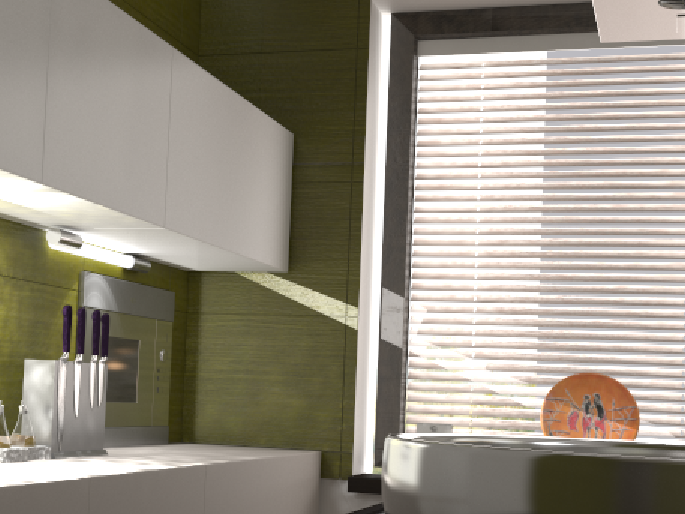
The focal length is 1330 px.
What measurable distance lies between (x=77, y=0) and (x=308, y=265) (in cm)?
164

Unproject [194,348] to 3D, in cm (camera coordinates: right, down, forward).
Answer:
(-47, 29, 419)

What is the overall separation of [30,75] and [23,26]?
9 cm

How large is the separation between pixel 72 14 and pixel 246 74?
5.43 feet

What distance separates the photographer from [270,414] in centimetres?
411

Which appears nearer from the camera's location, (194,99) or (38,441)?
(38,441)

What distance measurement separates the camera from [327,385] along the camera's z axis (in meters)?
4.08

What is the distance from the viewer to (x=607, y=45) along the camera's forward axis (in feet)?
13.7

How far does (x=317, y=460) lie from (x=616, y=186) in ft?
4.01

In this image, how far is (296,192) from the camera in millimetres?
4169

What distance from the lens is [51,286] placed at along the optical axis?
3266 millimetres

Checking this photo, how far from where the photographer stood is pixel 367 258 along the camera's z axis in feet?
13.8

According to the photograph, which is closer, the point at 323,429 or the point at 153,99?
the point at 153,99

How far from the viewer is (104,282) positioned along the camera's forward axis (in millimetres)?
3542

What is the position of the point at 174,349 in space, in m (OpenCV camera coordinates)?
(-0.52, 0.29, 4.10)

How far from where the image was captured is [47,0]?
8.22 ft

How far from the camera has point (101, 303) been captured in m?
3.52

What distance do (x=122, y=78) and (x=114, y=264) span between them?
2.80ft

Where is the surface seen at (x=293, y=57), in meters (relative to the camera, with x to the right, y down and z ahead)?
(-0.16, -0.62, 4.22)

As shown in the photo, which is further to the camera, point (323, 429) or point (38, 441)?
point (323, 429)

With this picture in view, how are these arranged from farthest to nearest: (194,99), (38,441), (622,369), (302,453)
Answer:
(622,369)
(302,453)
(194,99)
(38,441)

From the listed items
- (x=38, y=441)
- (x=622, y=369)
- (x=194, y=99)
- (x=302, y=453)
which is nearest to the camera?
(x=38, y=441)

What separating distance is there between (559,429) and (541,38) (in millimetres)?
1900
